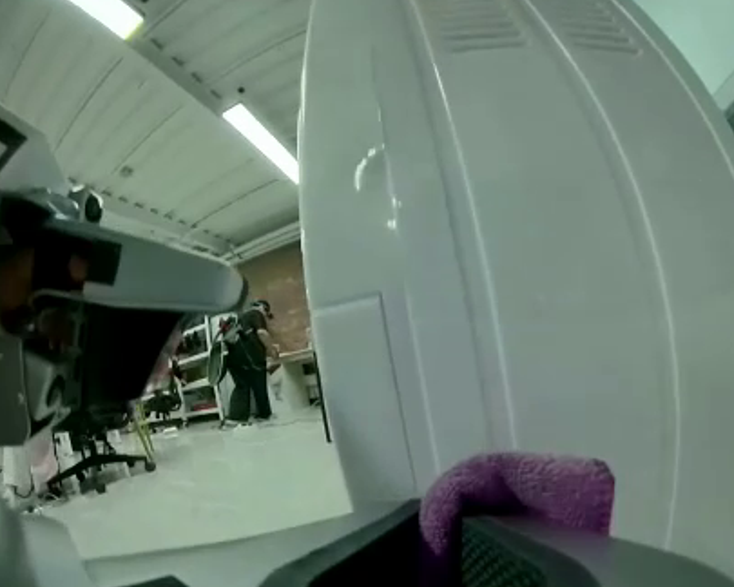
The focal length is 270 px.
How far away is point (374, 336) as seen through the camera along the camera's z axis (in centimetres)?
12.8

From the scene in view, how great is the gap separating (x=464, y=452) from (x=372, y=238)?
11.1 cm

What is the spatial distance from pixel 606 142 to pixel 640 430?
152 mm

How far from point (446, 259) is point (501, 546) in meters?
0.113

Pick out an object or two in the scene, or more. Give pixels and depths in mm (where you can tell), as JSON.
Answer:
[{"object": "purple cloth", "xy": [515, 486], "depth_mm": 66}, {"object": "water dispenser", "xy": [531, 234]}]

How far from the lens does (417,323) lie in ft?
0.403

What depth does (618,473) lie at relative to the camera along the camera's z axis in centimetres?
8.0

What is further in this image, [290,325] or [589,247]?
[290,325]

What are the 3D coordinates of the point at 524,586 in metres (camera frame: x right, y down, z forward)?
(0.034, 0.069, 0.034)

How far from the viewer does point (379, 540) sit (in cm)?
6.2

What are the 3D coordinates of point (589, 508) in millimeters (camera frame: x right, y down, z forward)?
(71, 69, 52)

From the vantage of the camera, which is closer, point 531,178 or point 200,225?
point 531,178

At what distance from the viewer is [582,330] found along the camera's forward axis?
9.7cm

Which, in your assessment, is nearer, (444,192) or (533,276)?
(533,276)

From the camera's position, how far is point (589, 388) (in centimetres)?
9.1

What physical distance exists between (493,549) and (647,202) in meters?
0.171

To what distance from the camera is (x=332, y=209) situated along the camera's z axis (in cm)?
14.7

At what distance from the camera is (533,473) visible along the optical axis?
0.212ft
